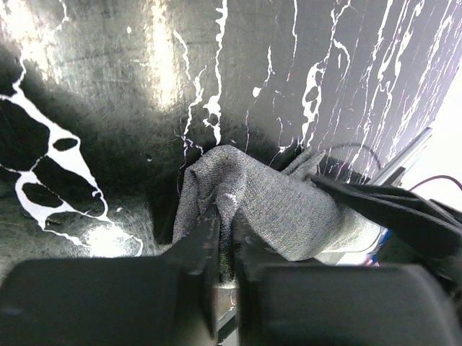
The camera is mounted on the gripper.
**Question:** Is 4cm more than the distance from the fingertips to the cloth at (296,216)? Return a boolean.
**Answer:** False

